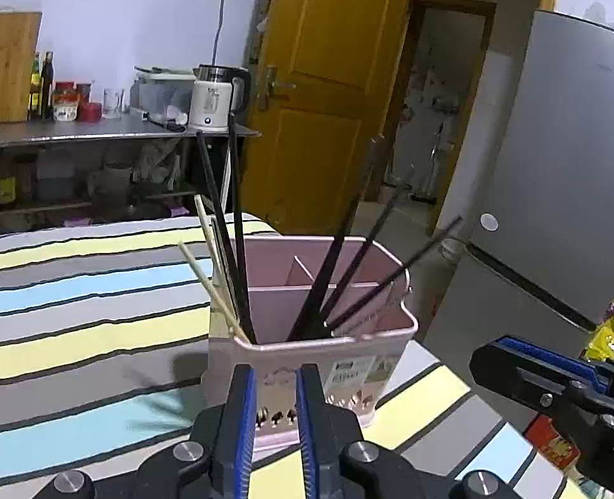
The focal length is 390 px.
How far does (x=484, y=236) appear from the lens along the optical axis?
3.524 feet

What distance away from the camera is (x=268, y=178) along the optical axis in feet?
5.469

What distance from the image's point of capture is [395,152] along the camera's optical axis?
3582mm

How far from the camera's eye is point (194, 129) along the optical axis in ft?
4.105

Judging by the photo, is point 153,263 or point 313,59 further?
point 313,59

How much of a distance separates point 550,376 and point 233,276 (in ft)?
0.622

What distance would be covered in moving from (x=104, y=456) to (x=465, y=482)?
0.869 feet

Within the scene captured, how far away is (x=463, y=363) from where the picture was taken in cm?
116.7

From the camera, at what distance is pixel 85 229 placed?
0.523 metres

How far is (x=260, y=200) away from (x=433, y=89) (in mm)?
2790

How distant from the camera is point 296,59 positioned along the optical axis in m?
1.471

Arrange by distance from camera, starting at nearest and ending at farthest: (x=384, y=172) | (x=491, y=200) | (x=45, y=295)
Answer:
1. (x=45, y=295)
2. (x=491, y=200)
3. (x=384, y=172)

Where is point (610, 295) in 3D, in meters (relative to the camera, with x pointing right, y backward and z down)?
(0.801, -0.785, 0.102)

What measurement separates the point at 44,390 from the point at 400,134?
3.685m

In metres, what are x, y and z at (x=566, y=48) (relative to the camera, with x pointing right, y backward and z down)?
(0.705, -0.770, -0.549)

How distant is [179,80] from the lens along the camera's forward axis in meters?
1.310

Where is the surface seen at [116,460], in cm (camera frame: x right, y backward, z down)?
(-13.7, -22.8, 15.2)

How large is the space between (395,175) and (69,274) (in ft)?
11.580

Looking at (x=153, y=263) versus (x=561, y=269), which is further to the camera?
(x=561, y=269)

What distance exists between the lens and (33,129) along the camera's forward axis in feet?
3.303

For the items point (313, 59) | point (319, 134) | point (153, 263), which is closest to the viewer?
point (153, 263)

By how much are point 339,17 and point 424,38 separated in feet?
7.219

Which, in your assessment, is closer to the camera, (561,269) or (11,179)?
(561,269)
